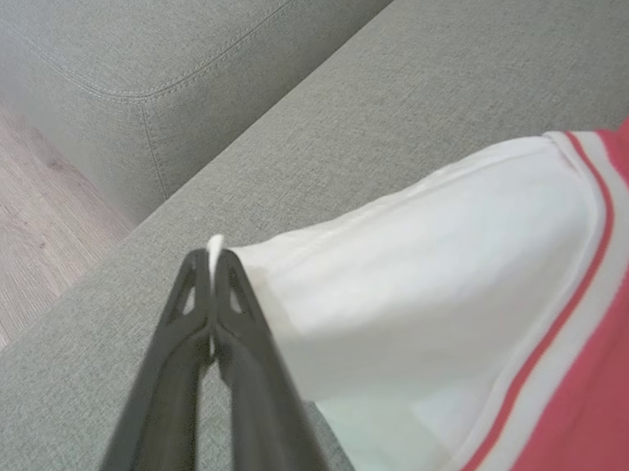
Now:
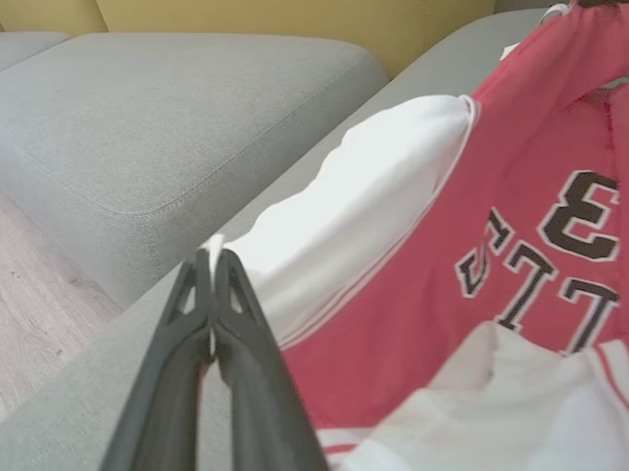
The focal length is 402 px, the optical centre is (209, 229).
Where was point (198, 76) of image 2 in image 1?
out of view
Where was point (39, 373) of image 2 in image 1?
[21, 268]
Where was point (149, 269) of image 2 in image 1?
[149, 170]
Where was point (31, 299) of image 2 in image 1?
[6, 183]
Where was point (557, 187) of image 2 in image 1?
out of view
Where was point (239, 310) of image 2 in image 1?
on the gripper
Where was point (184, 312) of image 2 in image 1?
on the gripper
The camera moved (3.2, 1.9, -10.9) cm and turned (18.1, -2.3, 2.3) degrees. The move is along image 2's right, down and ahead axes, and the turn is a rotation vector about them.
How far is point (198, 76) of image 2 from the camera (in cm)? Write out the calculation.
Same point in image 1: out of view, so can't triangulate
Depth ≈ 67.9 cm
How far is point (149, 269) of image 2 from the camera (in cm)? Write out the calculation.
Same point in image 1: (149, 170)
Lens distortion: small
Corrected for the turn = (149, 170) rotated by (-18.1, 2.3, -2.3) degrees = (166, 300)
Shift in y = 300 - 269 = 31 px
Pixels from centre = 300 - 229 = 71 px
Depth = (focal length * move down - pixels from centre * move ahead) / shift = (402 * 1.9 - 71 * (-10.9)) / 31 = (763.8 - (-773.9)) / 31 = 1537.7 / 31 = 49.6 cm
